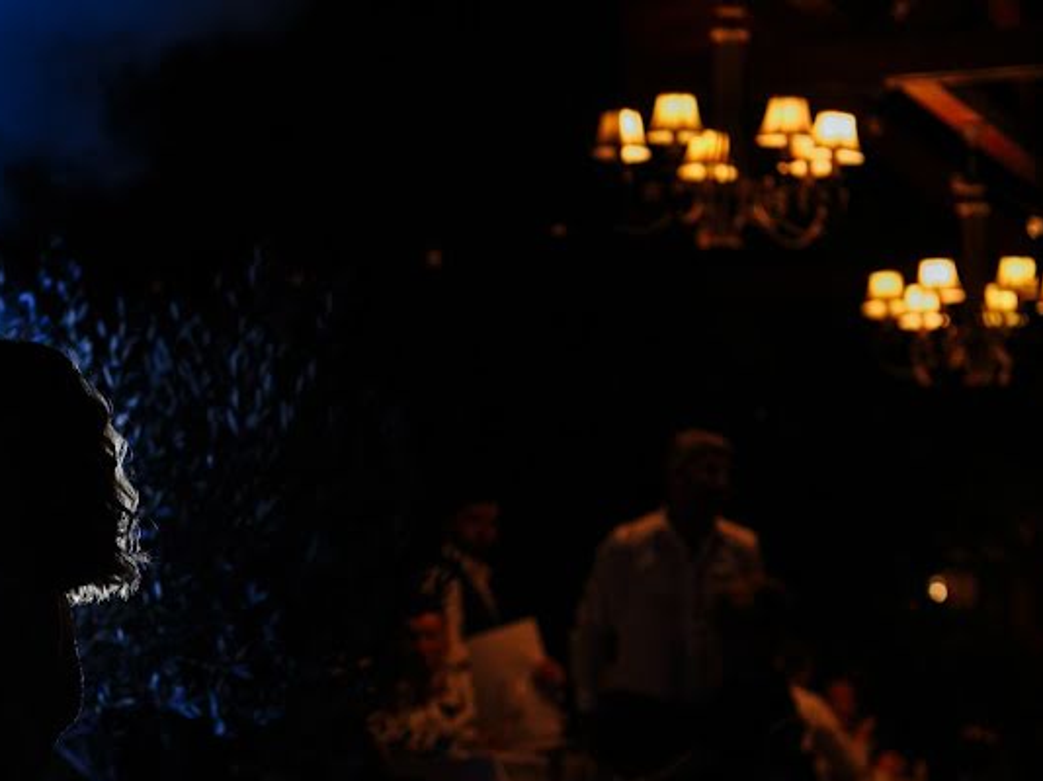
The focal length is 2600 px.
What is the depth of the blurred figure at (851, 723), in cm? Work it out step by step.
Edge pixels: (831, 679), (870, 760)
Actual size: about 37.5 cm
Size in the image = sqrt((870 - 831)^2 + (760 - 679)^2) = 90 px
Distance = focal length * actual size / size in the image = 2600 * 37.5 / 90 = 1083.3 cm
